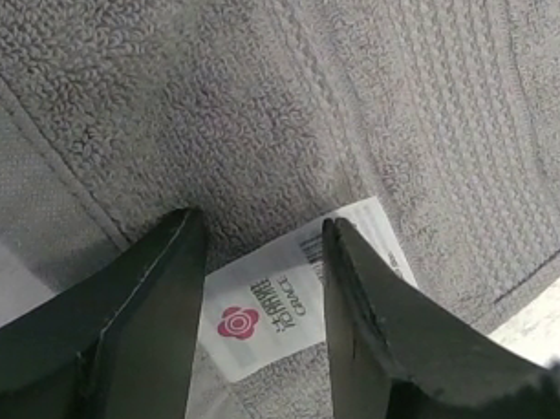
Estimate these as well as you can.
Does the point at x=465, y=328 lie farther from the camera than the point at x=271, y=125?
No
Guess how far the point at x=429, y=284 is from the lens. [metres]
0.19
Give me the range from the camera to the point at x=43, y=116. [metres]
0.12
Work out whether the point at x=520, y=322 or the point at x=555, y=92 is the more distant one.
point at x=520, y=322
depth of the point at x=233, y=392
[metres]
0.17
